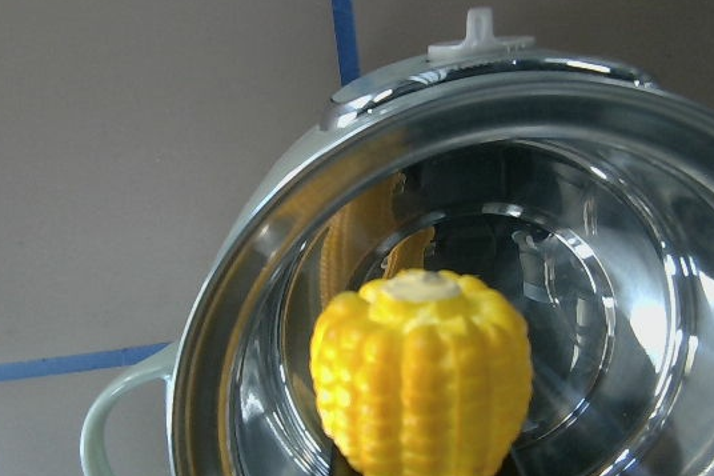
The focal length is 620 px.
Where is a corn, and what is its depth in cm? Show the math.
Location: (421, 368)
Edges: (321, 418), (524, 418)
Size in pixels = 524 - 321 = 203 px
Real size ≈ 4.5 cm
Distance from the camera = focal length × real size / size in pixels = 620 × 4.5 / 203 = 13.7 cm
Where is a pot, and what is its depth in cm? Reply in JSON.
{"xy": [661, 211], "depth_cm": 25.7}
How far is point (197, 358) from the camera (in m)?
0.20
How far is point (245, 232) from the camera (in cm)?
18.6
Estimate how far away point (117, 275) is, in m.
0.33
